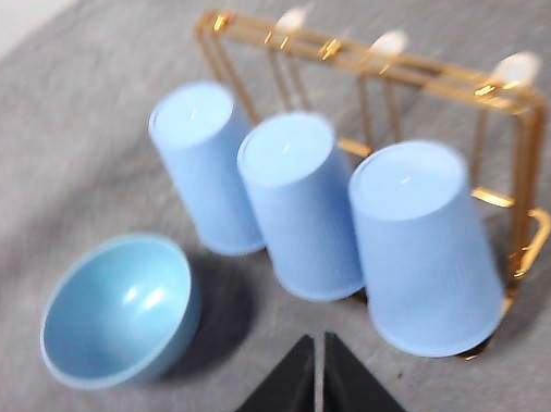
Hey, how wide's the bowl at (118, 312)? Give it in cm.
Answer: 11.8 centimetres
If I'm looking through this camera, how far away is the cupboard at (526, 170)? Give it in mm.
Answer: 242 millimetres
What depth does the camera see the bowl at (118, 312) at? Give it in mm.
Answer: 404 millimetres
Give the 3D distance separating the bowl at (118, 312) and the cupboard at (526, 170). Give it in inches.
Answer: 12.8 inches
